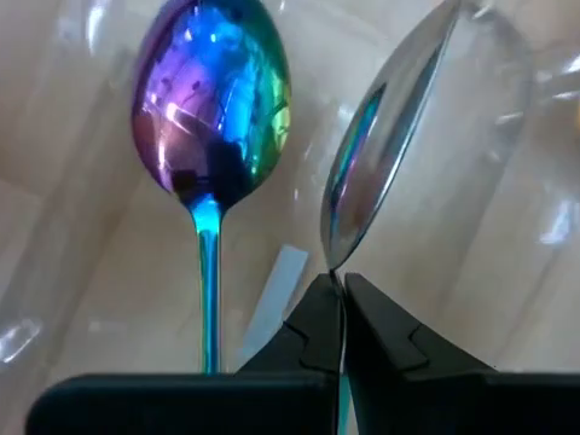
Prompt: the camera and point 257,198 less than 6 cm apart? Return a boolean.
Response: False

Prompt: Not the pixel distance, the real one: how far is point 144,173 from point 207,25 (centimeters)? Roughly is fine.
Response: 5 cm

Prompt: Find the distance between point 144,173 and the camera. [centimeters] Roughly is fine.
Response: 12 cm

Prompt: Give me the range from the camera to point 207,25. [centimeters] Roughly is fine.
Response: 9 cm

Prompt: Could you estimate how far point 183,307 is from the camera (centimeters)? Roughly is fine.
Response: 13 cm

